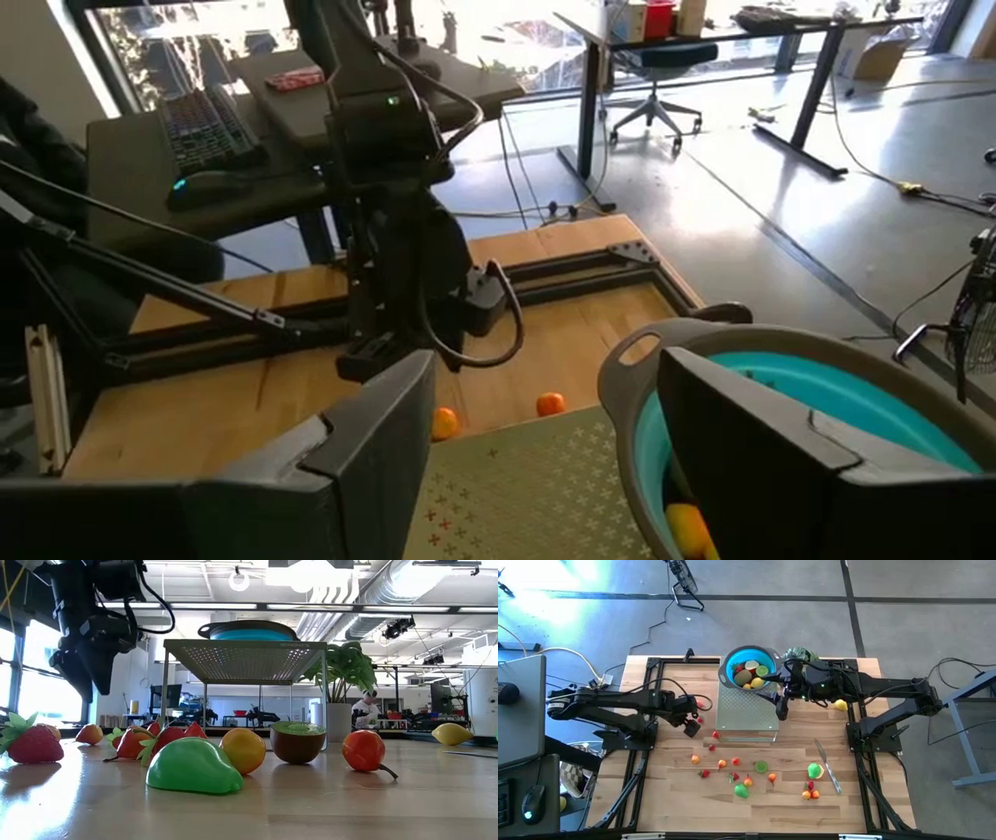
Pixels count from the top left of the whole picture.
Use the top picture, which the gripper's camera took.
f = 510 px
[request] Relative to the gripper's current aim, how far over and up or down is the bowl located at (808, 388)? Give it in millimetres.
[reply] 183 right, then 123 down
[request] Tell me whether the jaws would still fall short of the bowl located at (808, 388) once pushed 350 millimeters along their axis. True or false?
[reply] False.
